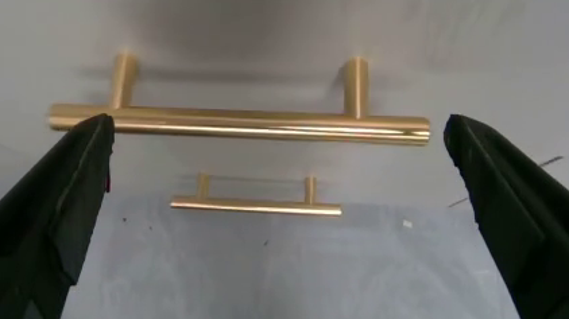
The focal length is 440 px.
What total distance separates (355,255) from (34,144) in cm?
40.7

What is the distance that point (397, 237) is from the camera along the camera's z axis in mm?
602

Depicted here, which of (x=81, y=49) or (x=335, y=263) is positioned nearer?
(x=81, y=49)

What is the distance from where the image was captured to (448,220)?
61.1 cm

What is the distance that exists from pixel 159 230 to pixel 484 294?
429 millimetres

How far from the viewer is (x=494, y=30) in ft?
0.674

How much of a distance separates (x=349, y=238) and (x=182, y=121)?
45.3 cm

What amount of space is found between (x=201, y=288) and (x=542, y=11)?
19.60 inches

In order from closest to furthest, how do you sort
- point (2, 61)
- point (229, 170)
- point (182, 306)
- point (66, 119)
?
1. point (66, 119)
2. point (2, 61)
3. point (229, 170)
4. point (182, 306)

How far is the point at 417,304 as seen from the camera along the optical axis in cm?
58.2

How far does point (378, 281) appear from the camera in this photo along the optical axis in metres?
0.587

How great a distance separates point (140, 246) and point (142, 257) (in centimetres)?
1.4

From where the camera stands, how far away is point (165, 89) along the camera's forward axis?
0.259 m

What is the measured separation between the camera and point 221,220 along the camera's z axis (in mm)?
596

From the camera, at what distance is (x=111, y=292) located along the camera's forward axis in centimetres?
56.9

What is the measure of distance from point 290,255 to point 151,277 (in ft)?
0.606

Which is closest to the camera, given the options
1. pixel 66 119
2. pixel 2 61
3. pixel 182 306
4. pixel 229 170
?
pixel 66 119

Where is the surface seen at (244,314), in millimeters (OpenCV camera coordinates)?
(-52, 197, 569)

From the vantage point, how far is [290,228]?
59.9 cm

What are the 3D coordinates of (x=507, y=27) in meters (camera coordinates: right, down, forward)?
(0.100, -0.060, 0.203)

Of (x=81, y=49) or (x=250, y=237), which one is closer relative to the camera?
(x=81, y=49)

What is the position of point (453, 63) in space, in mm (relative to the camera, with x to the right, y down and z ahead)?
(87, -50, 233)

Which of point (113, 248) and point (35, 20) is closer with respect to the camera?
point (35, 20)
